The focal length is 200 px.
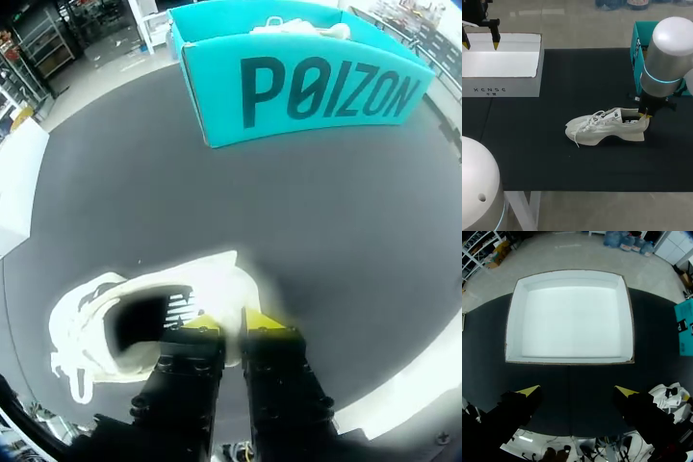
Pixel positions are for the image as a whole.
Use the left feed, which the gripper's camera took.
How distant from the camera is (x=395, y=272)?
20.1 centimetres

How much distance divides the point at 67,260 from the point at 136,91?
1.190 ft

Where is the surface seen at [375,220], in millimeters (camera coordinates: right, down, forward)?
(191, -15, 221)

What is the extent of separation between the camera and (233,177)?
0.25 m

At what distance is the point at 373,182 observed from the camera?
0.23 m

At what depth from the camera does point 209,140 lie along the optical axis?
24.6cm

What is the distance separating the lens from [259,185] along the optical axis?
24.4 cm

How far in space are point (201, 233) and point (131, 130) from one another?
0.754 ft

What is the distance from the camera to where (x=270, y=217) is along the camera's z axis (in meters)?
0.23

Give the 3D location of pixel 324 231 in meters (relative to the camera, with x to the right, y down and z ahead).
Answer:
(0.110, 0.000, 0.224)

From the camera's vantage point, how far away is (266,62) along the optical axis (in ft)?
0.48

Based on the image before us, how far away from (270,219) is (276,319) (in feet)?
0.37

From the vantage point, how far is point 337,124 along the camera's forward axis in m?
0.26

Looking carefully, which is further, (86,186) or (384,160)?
(86,186)

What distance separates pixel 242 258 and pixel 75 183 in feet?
1.03

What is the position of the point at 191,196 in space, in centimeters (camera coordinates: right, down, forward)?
(-5.0, -4.4, 24.8)

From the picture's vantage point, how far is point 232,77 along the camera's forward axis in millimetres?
158

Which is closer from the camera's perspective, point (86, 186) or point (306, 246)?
point (306, 246)

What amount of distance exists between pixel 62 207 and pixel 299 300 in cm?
39.7

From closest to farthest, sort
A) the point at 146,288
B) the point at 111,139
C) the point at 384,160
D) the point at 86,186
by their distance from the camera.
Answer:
the point at 146,288
the point at 384,160
the point at 86,186
the point at 111,139

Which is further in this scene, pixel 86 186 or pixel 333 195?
pixel 86 186

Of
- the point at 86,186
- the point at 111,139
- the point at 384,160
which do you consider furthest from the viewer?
the point at 111,139

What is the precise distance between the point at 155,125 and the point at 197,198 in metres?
0.16
